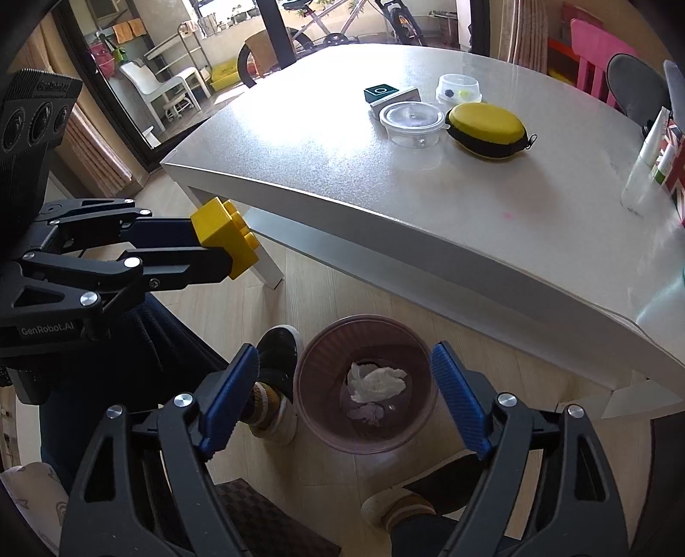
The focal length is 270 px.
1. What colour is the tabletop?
The tabletop is white.
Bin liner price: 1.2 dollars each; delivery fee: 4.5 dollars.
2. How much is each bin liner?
Each bin liner costs 1.2 dollars.
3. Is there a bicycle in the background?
Yes, there is.
4. Depth of pixel (214,115) from the viewer (cm)? Answer in a sentence.
The photo places pixel (214,115) at a depth of 38.9 cm.
5. At what distance from the camera does pixel (389,236) appear (cm)? Answer in a sentence.
The scene depth at pixel (389,236) is 19.3 cm.
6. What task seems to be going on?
Picking up and moving a toy brick
